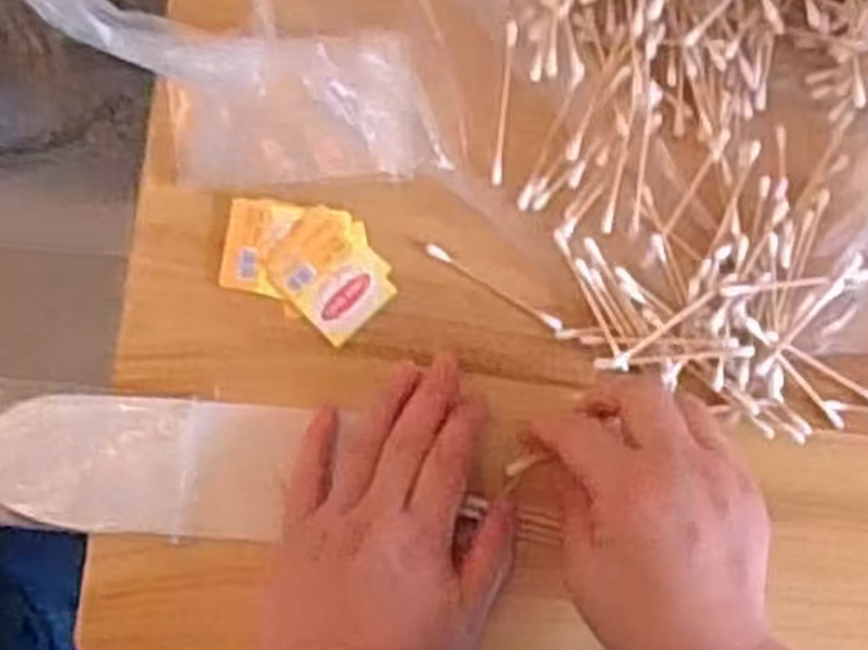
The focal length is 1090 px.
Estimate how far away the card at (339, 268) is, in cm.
49.9
